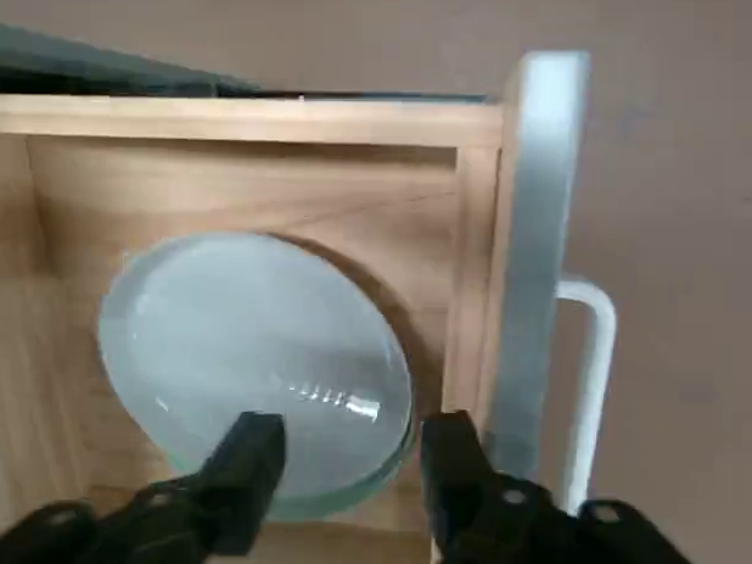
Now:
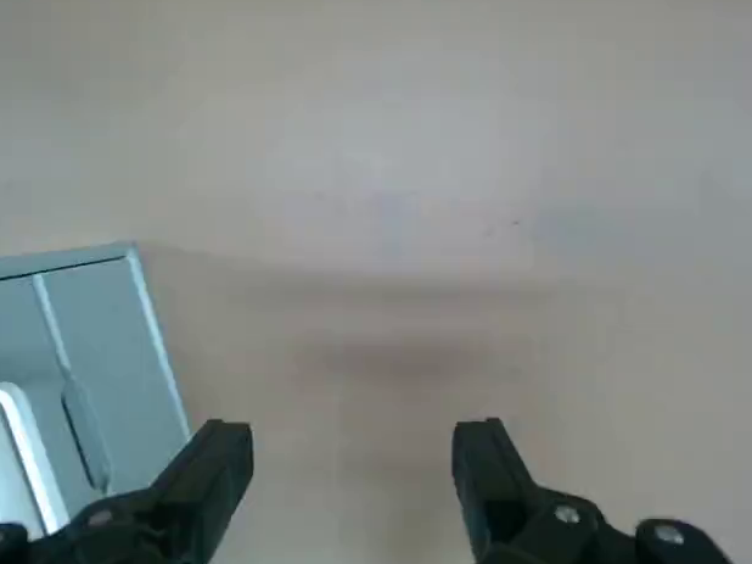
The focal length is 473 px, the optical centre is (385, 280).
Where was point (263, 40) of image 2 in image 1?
out of view
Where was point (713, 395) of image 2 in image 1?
out of view
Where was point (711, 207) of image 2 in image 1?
out of view
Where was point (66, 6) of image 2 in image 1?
out of view
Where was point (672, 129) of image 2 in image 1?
out of view
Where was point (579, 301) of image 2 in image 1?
out of view
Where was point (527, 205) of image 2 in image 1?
out of view
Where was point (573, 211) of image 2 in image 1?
out of view
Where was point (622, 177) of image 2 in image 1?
out of view
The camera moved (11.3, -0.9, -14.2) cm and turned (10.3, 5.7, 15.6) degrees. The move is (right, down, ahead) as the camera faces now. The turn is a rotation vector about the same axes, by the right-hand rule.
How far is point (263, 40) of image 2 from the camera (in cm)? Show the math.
Same point in image 1: out of view, so can't triangulate
Depth ≈ 54.3 cm
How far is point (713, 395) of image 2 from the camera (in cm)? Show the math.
Same point in image 1: out of view, so can't triangulate
Depth ≈ 59.2 cm
